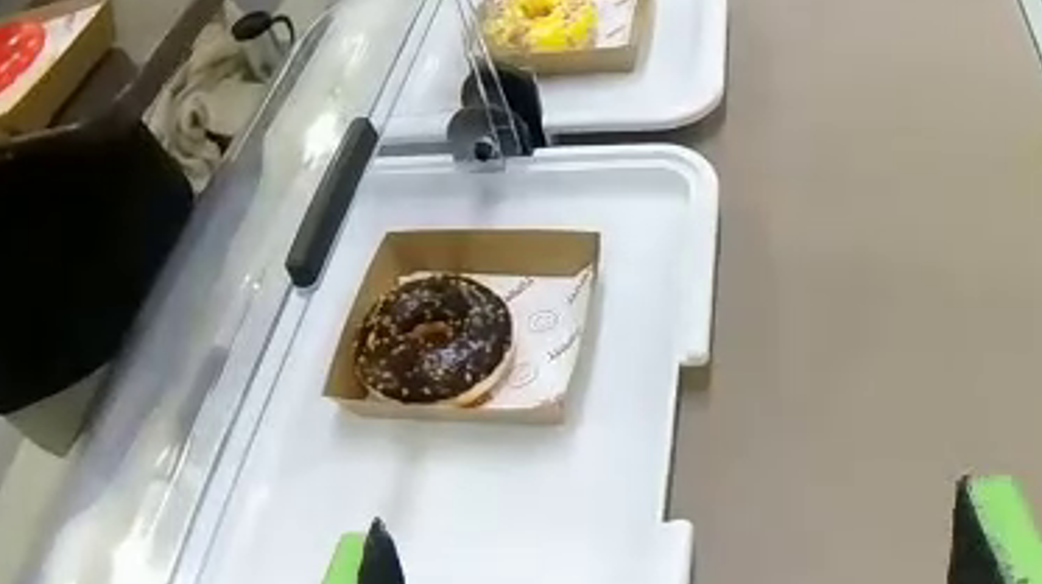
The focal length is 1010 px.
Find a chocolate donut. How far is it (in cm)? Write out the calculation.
Position in the image: (434, 342)
Edges: (356, 339), (509, 339)
Apparent span = 509 - 356 = 153 px
True span ≈ 9.1 cm
Depth = focal length * true span / apparent span = 1010 * 9.1 / 153 = 60.1 cm
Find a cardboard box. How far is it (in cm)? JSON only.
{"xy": [32, 113], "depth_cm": 55.3}
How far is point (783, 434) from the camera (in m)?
0.524
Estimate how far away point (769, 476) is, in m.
0.508
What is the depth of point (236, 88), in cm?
174.6
